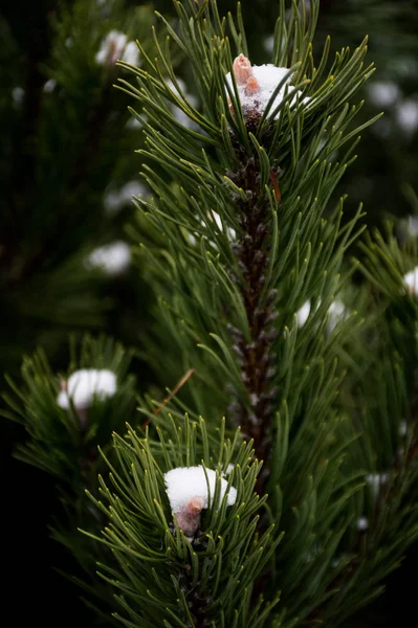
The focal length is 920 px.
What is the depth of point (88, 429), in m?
0.350
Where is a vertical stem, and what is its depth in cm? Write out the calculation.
Position in the image: (255, 312)
Endpoints: (253, 157), (261, 458)
Apparent size = sqrt((261 - 253)**2 + (458 - 157)**2) = 301 px
Actual size ~ 10.3 cm
Distance = focal length * actual size / apparent size = 920 * 10.3 / 301 = 31.5 cm
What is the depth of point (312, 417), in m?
0.321
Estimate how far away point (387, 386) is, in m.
0.353
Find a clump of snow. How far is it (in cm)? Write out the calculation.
Position in the image: (261, 85)
Endpoints: (228, 72), (308, 102)
Apparent size = sqrt((308 - 228)**2 + (102 - 72)**2) = 85 px
Actual size ~ 2.6 cm
Distance = focal length * actual size / apparent size = 920 * 2.6 / 85 = 28.1 cm
